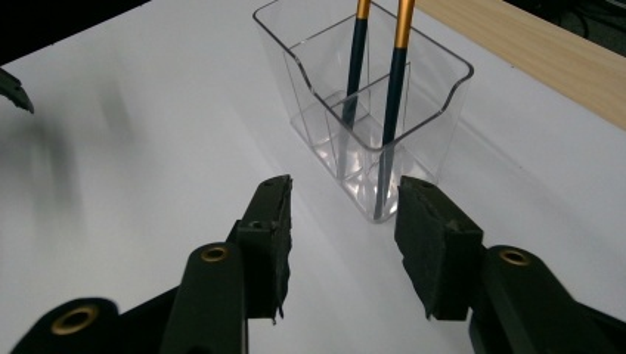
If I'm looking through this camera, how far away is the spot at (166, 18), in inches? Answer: 16.8 in.
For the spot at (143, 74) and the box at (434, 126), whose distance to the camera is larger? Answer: The spot at (143, 74).
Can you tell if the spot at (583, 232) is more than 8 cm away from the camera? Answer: Yes.
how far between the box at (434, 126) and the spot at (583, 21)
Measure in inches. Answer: 77.6 in.
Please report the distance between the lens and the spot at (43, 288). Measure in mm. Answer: 248 mm.
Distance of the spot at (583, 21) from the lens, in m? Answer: 1.525 m.
